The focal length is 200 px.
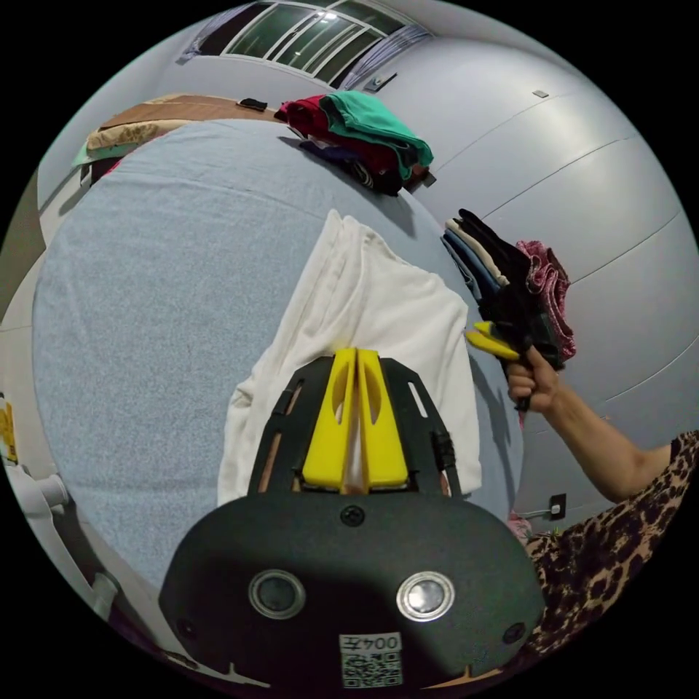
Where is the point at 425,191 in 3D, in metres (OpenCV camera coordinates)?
(0.497, -1.114, 1.067)

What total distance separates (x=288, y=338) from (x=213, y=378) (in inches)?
2.25

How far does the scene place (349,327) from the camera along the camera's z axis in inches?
6.95

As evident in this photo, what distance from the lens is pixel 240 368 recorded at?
0.120 m

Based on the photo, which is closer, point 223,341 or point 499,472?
point 223,341

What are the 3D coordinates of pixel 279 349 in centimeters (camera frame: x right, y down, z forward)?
(-4.8, -0.5, 13.1)

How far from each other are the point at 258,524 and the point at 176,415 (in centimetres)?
8.6

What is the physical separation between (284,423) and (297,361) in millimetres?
67

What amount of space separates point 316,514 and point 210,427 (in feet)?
0.288

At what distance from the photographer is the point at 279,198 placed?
7.96 inches

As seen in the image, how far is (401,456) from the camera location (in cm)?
6.7

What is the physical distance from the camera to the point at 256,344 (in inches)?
5.22

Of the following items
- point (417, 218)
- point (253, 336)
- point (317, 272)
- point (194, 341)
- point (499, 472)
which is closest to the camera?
point (194, 341)

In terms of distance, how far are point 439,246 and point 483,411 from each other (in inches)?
21.16

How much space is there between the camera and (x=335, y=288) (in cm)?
18.6

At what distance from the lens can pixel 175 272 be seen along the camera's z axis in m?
0.107

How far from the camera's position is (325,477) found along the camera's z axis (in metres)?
0.060

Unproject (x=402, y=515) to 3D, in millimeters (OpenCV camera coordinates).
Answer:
(14, 43, 45)

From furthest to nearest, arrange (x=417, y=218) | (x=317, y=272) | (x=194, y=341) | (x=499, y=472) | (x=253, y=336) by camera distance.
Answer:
(x=417, y=218) > (x=499, y=472) > (x=317, y=272) > (x=253, y=336) > (x=194, y=341)

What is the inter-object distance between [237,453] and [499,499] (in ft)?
1.498

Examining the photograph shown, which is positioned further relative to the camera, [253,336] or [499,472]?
[499,472]

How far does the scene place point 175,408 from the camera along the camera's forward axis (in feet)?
0.288

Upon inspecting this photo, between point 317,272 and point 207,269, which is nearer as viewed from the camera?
point 207,269
